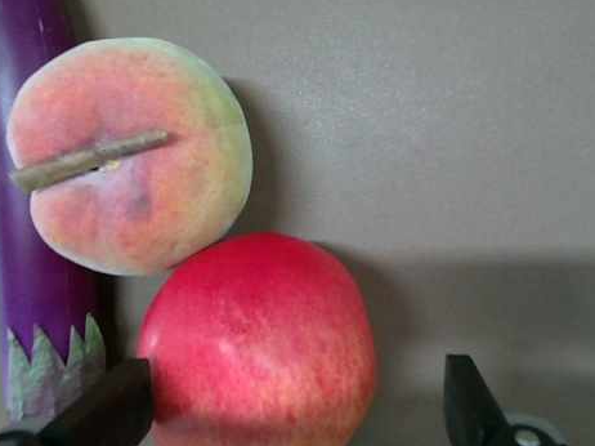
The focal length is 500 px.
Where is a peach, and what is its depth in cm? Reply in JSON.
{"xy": [133, 108], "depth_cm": 14.8}
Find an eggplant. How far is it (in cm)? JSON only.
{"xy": [13, 16], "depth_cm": 19.1}
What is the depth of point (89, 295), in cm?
19.9
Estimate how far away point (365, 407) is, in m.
0.155
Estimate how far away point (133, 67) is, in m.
0.149
